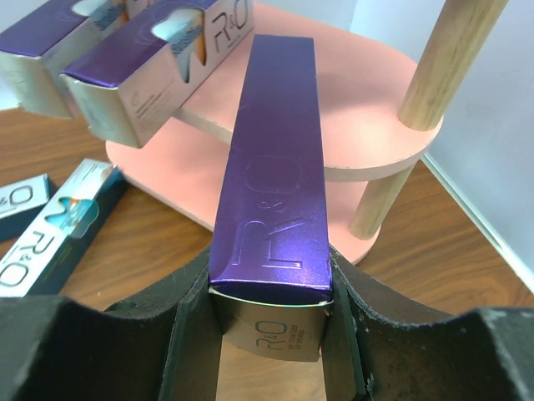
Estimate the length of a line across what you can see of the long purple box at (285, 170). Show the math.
Physical size ≈ 3.9 cm
Edges: (226, 170), (323, 170)
Apparent size = 323 - 226 = 97 px
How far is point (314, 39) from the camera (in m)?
0.305
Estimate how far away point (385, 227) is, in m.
0.421
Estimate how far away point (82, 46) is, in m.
0.222
